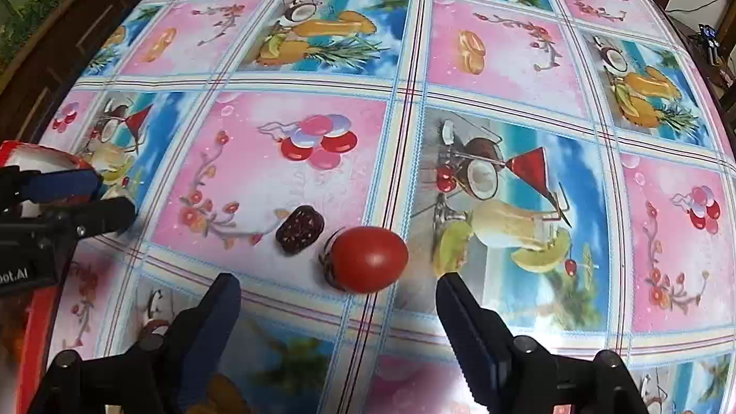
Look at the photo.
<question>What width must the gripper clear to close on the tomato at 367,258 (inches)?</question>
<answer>1.5</answer>
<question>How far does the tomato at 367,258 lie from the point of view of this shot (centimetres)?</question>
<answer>13.1</answer>
